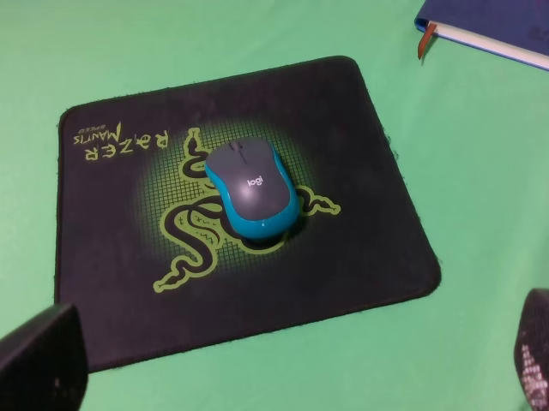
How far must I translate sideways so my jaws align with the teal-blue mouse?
Maybe 0.022 m left.
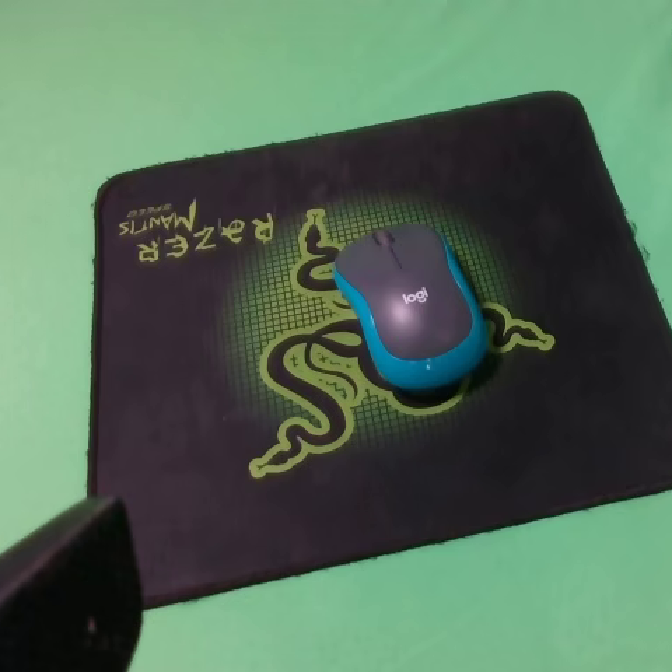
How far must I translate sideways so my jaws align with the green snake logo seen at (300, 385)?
Maybe 0.072 m left.
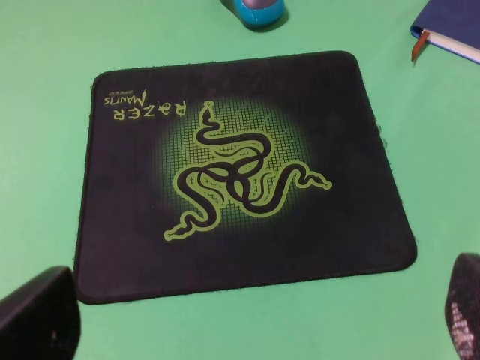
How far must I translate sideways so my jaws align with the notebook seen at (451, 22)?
Maybe 0.208 m right.
